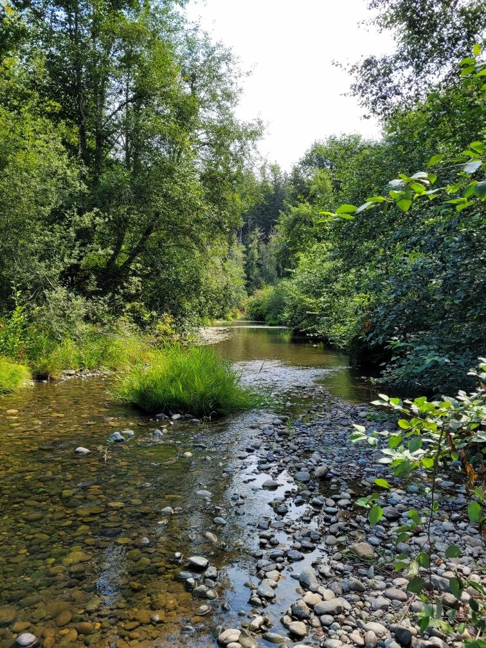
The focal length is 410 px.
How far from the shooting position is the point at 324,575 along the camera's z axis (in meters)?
3.47

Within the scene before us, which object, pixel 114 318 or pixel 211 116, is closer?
pixel 114 318

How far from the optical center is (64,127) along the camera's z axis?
51.5 feet

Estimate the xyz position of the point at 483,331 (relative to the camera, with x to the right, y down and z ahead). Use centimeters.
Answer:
(335, 10, 568)

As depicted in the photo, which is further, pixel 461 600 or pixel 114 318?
pixel 114 318

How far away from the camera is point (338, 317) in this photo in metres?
17.6

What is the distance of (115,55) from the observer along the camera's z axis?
1586 centimetres

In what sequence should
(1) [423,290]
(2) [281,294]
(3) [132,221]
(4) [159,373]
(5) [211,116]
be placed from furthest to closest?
(2) [281,294], (5) [211,116], (3) [132,221], (4) [159,373], (1) [423,290]

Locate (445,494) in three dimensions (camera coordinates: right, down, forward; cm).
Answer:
(242, 203, 488)

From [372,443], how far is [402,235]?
636cm

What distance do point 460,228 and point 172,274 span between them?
42.4 ft

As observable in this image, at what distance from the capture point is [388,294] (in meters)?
7.17

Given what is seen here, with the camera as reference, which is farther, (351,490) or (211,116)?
(211,116)

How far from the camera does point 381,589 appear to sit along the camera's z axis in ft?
10.7

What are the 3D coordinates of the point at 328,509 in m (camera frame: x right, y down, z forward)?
(0.96, 2.08, 4.58)

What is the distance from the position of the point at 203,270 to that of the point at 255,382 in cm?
823

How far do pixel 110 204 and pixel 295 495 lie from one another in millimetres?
13106

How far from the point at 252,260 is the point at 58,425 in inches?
2454

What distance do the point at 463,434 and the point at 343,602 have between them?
6.05ft

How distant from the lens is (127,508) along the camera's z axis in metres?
4.51

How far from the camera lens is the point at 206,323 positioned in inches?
729

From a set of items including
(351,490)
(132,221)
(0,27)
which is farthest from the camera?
(132,221)

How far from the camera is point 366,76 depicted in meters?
10.6
